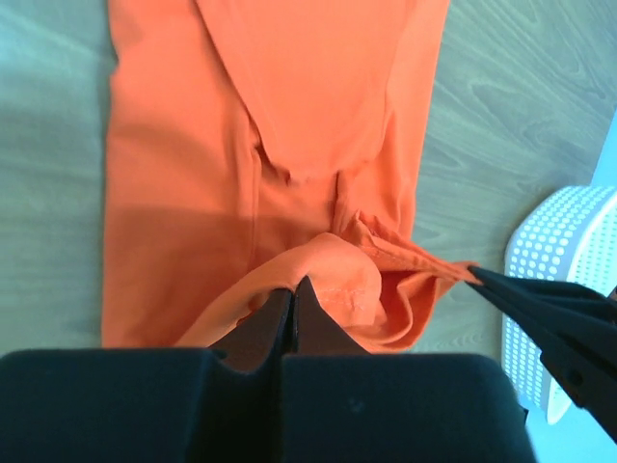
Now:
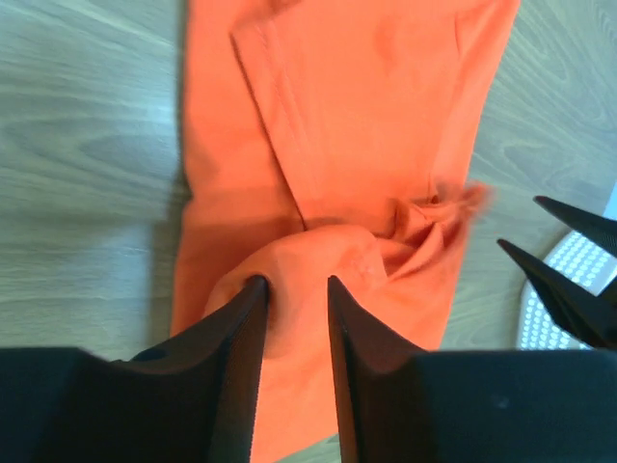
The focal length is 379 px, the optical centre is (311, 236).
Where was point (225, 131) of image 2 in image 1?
[150, 0]
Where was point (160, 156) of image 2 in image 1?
[82, 21]
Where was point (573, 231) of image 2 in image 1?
[557, 191]
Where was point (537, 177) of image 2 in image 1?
[512, 126]
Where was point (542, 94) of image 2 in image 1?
[510, 34]
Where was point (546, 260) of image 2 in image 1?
[528, 218]
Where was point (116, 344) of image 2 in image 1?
[43, 222]
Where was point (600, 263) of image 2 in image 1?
[581, 215]
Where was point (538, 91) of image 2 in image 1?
[506, 29]
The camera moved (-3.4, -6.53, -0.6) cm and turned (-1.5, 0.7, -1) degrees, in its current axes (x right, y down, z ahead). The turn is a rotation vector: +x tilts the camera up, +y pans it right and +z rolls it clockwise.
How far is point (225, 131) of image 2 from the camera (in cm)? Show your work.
In image 1: (150, 0)
Lens distortion: small
Without the rotation = (150, 0) rotated by (1.5, -0.7, 1) degrees = (146, -18)
Disparity in y = -18 − 131 = -149 px
Pixels from centre = -18 − 236 = -254 px
Depth = (focal length × move down − pixels from centre × move ahead) ÷ disparity = (379 × (-6.53) − (-254) × (-0.6)) ÷ (-149) = (-2474.87 − 152.4) ÷ (-149) = -2627.27 ÷ (-149) = 17.6 cm
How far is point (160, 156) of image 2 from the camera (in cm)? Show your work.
In image 1: (82, 21)
Lens distortion: small
Without the rotation = (82, 21) rotated by (1.5, -0.7, 1) degrees = (76, 2)
Disparity in y = 2 − 156 = -154 px
Pixels from centre = 2 − 236 = -234 px
Depth = (focal length × move down − pixels from centre × move ahead) ÷ disparity = (379 × (-6.53) − (-234) × (-0.6)) ÷ (-154) = (-2474.87 − 140.4) ÷ (-154) = -2615.27 ÷ (-154) = 17.0 cm
